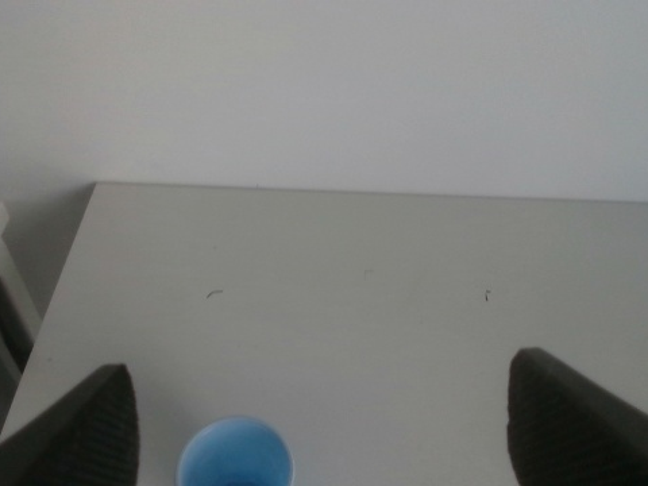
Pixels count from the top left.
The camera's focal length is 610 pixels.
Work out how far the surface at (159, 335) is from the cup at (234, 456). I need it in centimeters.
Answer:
16.1
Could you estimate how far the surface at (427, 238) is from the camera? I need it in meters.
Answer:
0.635
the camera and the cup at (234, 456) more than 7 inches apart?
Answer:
yes
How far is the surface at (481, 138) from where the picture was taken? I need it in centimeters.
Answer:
62.3
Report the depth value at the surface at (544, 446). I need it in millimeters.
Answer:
104
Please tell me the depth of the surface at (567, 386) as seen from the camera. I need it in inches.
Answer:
3.9
